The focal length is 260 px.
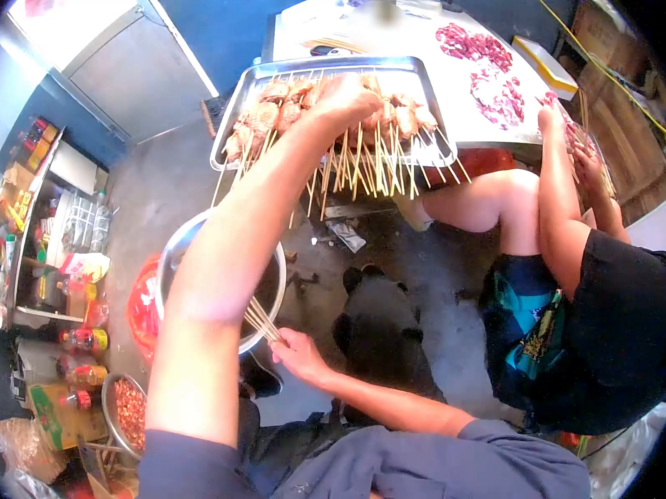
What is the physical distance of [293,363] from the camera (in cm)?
37.6

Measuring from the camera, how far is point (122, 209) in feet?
3.514

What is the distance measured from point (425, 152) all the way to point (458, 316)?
613 millimetres

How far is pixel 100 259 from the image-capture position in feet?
3.008

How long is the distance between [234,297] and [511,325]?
0.490 m

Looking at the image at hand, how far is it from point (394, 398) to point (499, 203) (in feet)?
1.238

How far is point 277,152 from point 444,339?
0.829m

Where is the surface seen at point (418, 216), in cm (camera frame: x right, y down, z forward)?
(25.6, -9.9, 73.3)

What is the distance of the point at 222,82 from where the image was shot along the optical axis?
3.536ft

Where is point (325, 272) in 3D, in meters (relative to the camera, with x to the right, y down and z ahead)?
(-0.027, 0.081, 0.879)

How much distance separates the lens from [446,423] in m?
0.292

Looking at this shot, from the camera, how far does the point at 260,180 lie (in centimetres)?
19.4

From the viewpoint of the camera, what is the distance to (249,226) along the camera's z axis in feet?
0.620

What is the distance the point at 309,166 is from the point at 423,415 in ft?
1.235

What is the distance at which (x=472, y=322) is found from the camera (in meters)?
0.739

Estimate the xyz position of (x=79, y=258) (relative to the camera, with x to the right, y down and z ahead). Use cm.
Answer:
(-124.8, 3.4, 79.4)

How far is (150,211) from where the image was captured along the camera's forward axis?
101.6cm
